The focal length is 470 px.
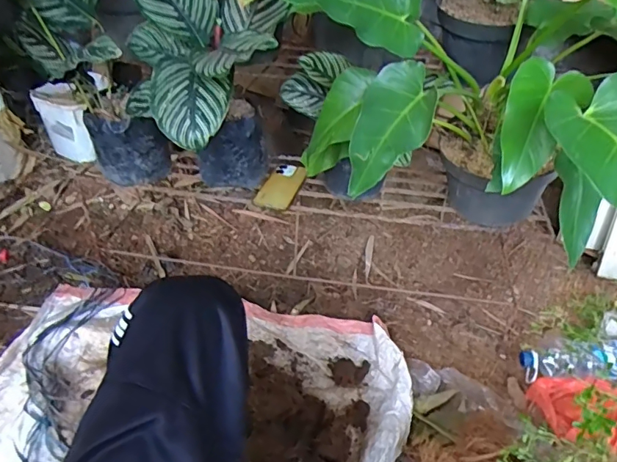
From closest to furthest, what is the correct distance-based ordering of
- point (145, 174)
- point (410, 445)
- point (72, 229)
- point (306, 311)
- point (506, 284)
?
point (410, 445) → point (145, 174) → point (306, 311) → point (506, 284) → point (72, 229)

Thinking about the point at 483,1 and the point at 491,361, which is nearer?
the point at 483,1

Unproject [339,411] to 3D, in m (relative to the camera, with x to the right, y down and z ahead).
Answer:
(0.057, 0.331, 0.852)

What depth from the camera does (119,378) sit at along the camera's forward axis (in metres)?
0.438

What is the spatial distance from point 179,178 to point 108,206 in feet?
0.784

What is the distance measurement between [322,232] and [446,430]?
68.4cm

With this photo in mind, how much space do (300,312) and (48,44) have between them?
2.475 ft

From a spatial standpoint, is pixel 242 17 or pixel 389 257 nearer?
pixel 242 17

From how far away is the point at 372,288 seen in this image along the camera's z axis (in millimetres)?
1173

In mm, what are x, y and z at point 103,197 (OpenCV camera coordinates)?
(-649, -106, 1476)

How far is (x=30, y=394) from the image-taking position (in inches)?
34.21

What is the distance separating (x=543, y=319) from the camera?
1123 millimetres

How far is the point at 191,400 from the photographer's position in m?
0.432

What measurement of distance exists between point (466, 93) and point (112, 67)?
724 millimetres

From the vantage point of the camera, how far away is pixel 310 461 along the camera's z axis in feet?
2.606

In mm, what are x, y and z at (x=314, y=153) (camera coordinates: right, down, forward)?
(9, -131, 789)

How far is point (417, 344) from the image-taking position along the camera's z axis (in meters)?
1.061

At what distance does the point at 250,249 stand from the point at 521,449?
87.1cm

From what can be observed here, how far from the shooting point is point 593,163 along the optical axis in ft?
1.544

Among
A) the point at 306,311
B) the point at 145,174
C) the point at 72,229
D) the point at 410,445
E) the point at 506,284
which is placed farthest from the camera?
the point at 72,229

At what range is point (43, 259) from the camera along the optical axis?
4.102ft

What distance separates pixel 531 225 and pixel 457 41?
26.98 inches

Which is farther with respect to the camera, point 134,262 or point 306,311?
point 134,262
